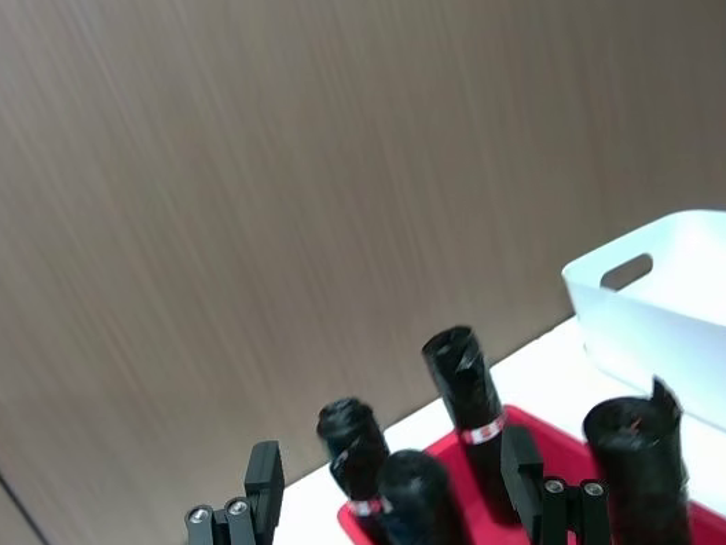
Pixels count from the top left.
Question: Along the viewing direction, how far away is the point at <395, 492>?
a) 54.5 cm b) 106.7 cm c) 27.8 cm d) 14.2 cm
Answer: c) 27.8 cm

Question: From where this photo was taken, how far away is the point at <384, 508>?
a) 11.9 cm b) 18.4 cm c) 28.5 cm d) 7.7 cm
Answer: c) 28.5 cm

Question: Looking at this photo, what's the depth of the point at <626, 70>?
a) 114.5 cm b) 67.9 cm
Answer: b) 67.9 cm

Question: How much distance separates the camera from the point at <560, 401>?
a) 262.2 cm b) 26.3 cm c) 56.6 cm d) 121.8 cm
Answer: c) 56.6 cm

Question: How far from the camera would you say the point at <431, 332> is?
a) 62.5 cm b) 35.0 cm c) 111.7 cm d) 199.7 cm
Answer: a) 62.5 cm

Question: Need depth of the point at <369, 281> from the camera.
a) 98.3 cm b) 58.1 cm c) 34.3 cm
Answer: b) 58.1 cm

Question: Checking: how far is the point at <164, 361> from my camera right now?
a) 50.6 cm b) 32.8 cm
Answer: a) 50.6 cm

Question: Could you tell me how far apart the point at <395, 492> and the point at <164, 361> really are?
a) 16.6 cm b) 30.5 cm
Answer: b) 30.5 cm

